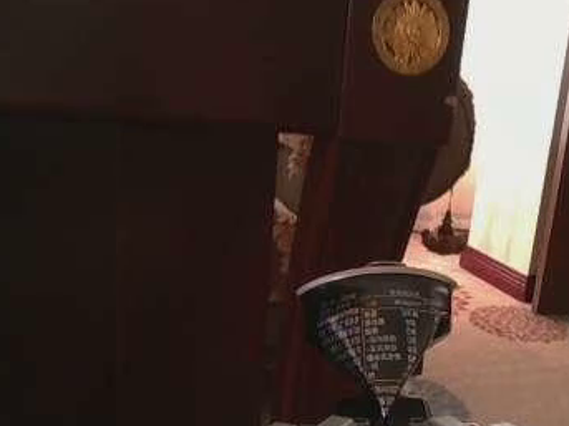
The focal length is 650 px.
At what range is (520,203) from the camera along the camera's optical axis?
2097 millimetres

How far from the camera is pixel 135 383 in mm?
792

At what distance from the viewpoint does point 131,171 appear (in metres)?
0.73

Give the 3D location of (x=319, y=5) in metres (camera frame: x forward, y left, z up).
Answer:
(0.330, -0.018, 0.103)

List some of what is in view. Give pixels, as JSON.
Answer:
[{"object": "dark crushed can", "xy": [375, 329]}]

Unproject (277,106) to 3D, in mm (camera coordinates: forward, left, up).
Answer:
(340, 2, 54)

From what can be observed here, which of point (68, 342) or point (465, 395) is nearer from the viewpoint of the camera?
point (68, 342)

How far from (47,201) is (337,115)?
0.45m

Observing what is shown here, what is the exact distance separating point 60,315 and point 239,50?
0.52 meters

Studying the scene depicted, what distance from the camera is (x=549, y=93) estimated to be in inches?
77.48

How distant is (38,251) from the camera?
72.6 cm

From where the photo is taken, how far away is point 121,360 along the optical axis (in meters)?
0.78

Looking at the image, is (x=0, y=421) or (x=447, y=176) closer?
(x=0, y=421)

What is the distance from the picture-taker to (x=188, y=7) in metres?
0.32

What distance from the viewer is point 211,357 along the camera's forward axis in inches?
32.42

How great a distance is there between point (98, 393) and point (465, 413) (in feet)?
2.78

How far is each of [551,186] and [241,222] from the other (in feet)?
4.76

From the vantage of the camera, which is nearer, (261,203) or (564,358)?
(261,203)
